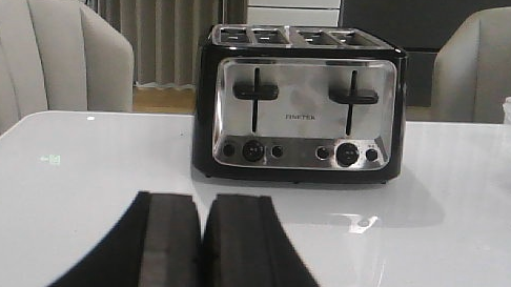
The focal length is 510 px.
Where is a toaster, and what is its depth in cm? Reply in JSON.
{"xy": [299, 103], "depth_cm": 62.2}
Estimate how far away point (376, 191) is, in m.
0.646
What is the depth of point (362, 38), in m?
0.722
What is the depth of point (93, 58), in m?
1.617
